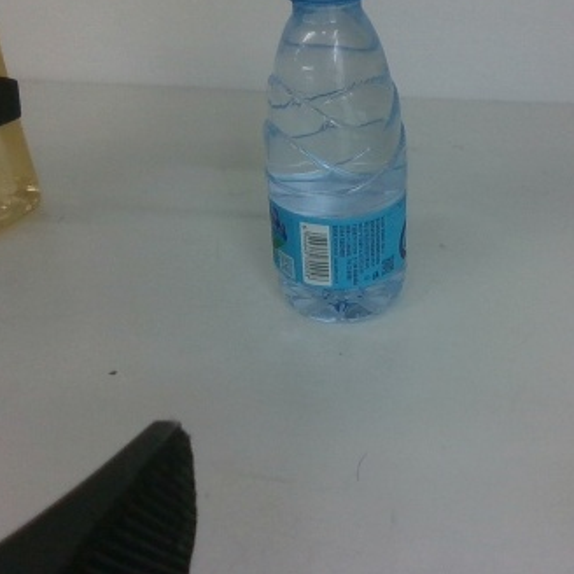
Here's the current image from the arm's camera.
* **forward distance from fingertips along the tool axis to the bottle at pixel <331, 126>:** 23 centimeters
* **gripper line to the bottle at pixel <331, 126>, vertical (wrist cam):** up: 1 centimeter
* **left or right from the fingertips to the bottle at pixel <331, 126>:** left
